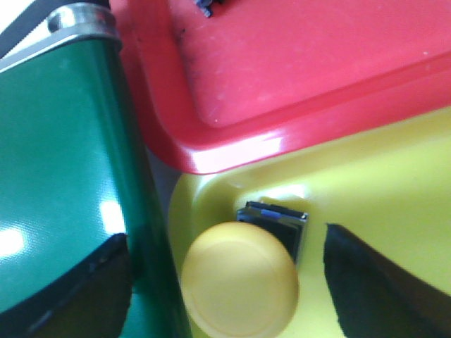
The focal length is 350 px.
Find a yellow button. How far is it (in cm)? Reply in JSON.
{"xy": [240, 283], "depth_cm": 10.7}
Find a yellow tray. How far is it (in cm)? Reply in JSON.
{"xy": [379, 182], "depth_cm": 16.8}
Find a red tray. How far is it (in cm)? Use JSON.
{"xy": [261, 80], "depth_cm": 18.2}
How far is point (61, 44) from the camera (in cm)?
13.7
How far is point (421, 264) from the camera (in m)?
0.162
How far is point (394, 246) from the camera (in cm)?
16.6
